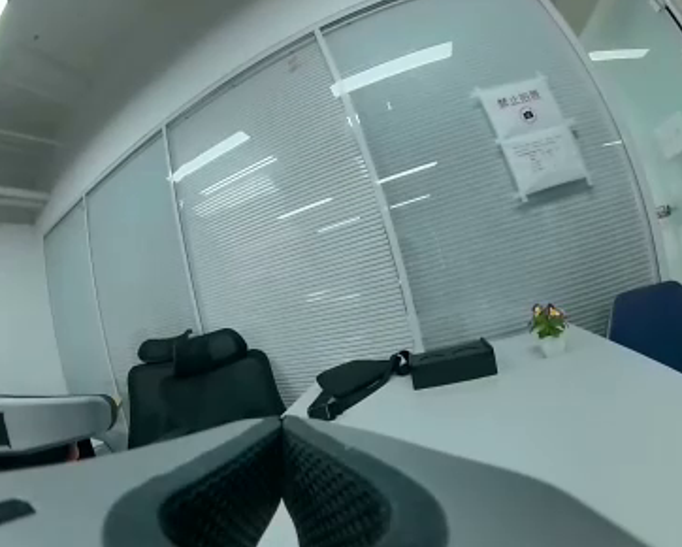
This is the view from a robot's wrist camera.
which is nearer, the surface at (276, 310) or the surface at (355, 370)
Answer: the surface at (355, 370)
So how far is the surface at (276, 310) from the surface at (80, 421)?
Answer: 115.8 centimeters
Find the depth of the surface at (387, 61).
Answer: 111.2 centimeters
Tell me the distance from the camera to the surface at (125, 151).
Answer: 151.1 centimeters
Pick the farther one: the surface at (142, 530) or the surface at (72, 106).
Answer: the surface at (72, 106)
